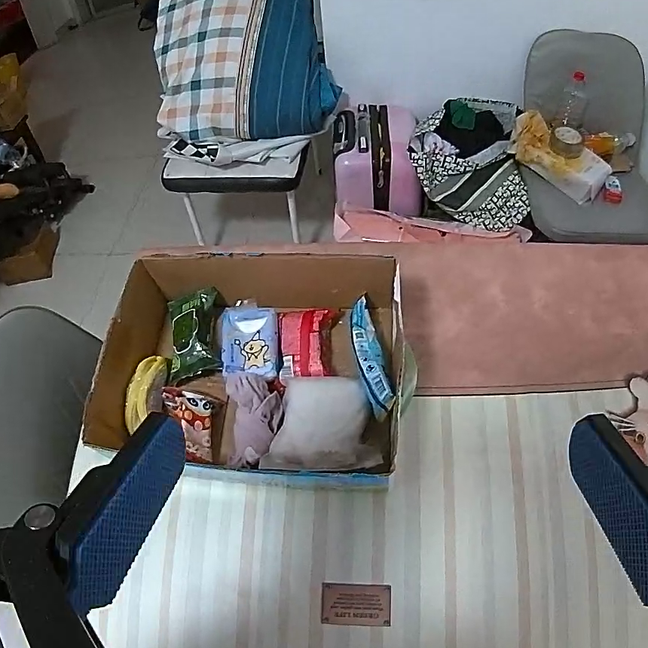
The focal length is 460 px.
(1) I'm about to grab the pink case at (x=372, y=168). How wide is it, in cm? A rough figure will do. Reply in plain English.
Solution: For the pink case at (x=372, y=168), the width is 19 cm.
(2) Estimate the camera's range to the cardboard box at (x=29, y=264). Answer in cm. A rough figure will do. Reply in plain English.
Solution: In this image, the depth of the cardboard box at (x=29, y=264) is roughly 151 cm.
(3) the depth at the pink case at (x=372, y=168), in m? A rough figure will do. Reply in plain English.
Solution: In camera coordinates, the pink case at (x=372, y=168) has a depth of 1.17 m.
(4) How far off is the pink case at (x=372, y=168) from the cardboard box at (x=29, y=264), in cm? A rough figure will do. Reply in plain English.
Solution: The segment joining the cardboard box at (x=29, y=264) and the pink case at (x=372, y=168) has a length of 146 cm.
